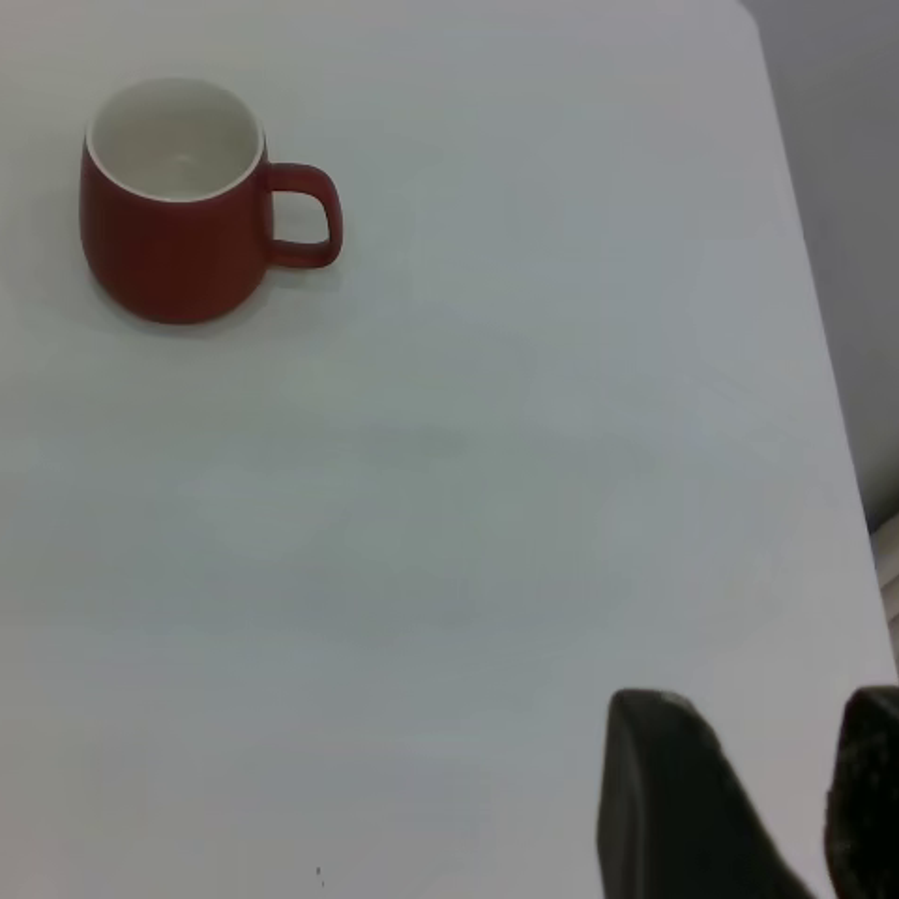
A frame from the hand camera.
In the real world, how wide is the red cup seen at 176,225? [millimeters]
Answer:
around 100 mm
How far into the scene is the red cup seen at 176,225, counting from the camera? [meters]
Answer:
around 0.498 m
